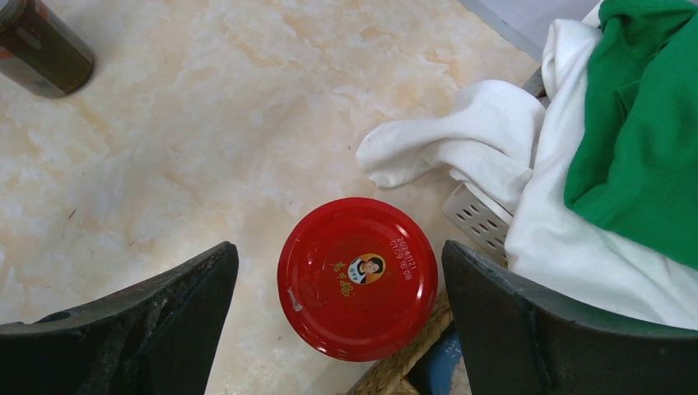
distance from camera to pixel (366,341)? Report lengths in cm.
13.5 centimeters.

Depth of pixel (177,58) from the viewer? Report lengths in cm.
32.1 centimeters.

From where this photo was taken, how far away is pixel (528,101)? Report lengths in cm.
20.7 centimeters.

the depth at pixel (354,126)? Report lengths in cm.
30.9 centimeters.

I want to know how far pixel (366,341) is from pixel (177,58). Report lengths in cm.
30.7 centimeters.

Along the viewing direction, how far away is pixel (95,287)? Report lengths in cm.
26.8 centimeters.

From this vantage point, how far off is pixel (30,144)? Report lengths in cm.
29.5 centimeters.

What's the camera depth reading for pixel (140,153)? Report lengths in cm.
29.7 centimeters.

